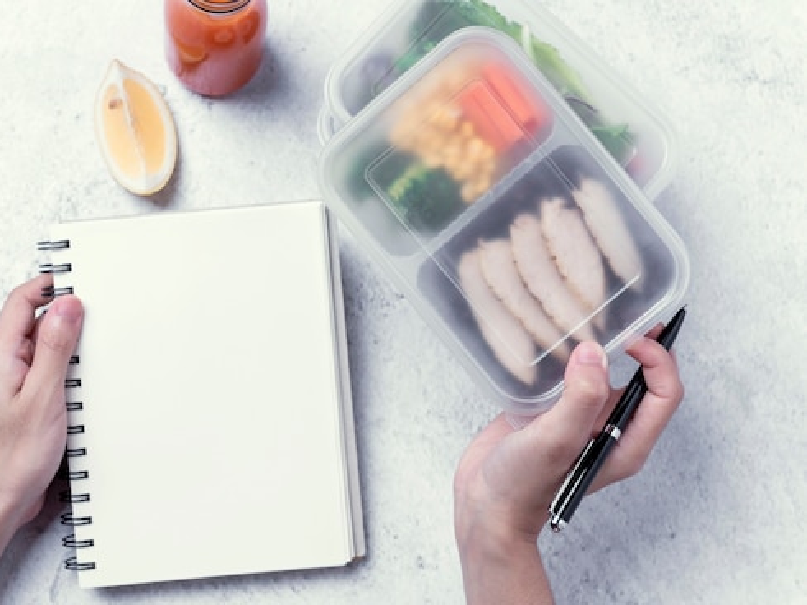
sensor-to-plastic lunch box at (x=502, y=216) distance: 0.808 meters
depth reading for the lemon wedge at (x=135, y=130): 0.914 meters
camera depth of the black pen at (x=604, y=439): 0.823 meters
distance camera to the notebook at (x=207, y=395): 0.906 meters
